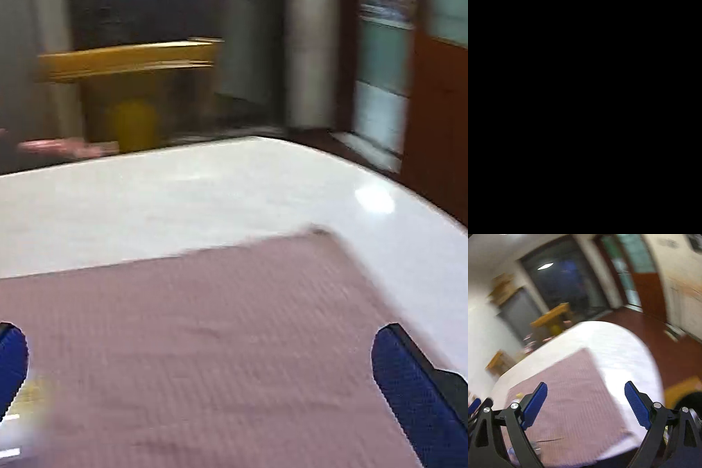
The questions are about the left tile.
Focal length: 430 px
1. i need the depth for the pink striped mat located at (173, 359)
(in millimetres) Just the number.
381
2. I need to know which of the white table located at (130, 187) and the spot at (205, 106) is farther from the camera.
spot at (205, 106)
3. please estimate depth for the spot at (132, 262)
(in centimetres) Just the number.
50.9
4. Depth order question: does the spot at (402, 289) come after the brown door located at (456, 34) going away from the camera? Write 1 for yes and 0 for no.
0
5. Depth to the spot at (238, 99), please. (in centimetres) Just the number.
302.8
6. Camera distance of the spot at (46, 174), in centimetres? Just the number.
72.6
